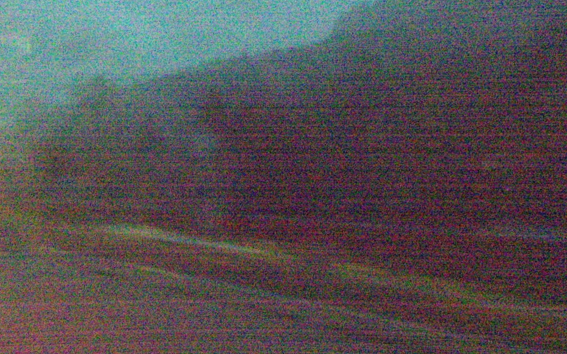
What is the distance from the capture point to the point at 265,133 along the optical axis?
2367 cm

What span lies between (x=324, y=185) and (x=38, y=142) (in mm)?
27755

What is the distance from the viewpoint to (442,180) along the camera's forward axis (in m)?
18.3

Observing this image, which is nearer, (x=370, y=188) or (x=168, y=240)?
(x=370, y=188)

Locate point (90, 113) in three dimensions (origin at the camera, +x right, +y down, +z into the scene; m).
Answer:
(-27.67, -8.88, 66.50)

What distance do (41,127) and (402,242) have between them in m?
33.4

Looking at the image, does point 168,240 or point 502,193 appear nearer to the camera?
point 502,193

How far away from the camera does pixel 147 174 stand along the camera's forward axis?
28.7 metres

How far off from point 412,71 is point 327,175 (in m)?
5.76

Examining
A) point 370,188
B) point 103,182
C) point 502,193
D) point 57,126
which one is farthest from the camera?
point 57,126

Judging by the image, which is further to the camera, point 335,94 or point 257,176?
point 257,176

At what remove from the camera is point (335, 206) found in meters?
20.0

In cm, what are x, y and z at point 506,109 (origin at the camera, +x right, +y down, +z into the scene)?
(735, -220, 1677)

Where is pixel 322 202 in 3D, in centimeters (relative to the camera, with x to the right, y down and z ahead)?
(157, 101, 2047)

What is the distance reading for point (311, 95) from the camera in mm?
26129

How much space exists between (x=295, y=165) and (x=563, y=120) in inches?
480

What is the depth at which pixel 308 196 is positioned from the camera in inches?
831

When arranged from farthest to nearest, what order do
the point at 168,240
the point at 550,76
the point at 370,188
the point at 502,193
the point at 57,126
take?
the point at 57,126
the point at 168,240
the point at 370,188
the point at 502,193
the point at 550,76

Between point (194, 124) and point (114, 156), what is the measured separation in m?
36.0

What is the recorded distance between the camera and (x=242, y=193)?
81.0 ft

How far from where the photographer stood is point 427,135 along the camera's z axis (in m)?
18.1

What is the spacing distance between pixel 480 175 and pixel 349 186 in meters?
8.03

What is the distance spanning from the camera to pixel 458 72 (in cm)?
1688
